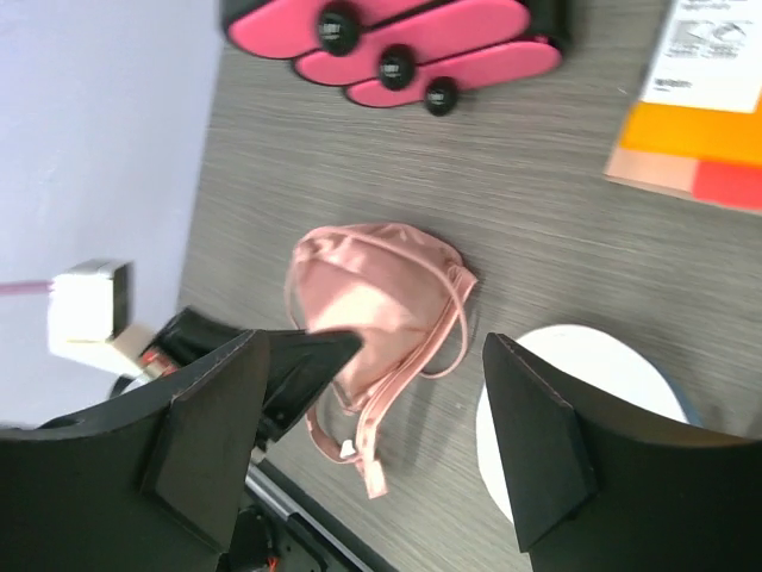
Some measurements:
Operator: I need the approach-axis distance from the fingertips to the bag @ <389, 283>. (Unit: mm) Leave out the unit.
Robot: 125
